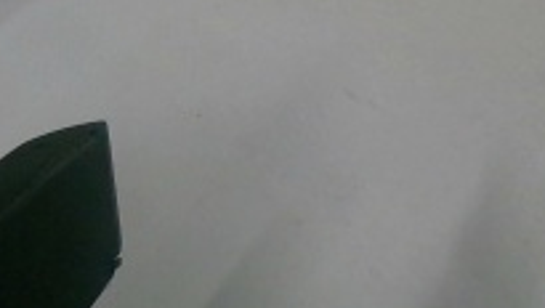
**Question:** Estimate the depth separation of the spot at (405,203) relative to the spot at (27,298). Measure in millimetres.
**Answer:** 70

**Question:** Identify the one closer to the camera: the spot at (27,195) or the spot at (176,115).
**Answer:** spot at (27,195)

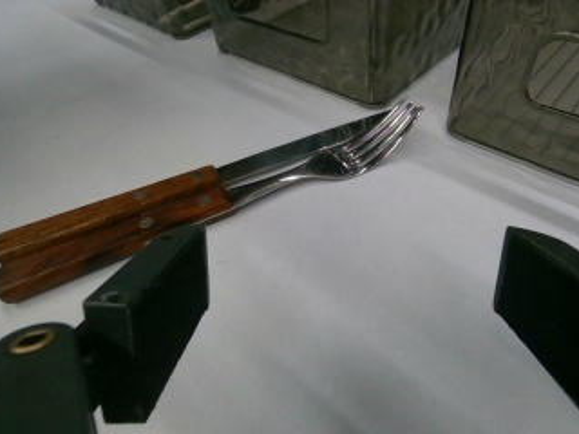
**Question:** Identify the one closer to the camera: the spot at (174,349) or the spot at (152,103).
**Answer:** spot at (174,349)

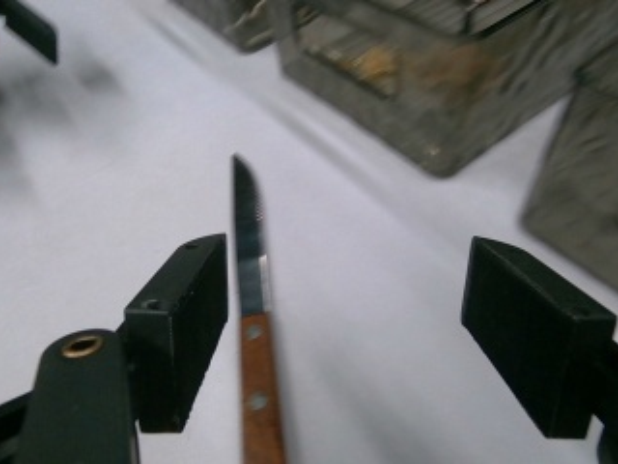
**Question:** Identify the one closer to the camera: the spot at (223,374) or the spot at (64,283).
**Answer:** spot at (223,374)

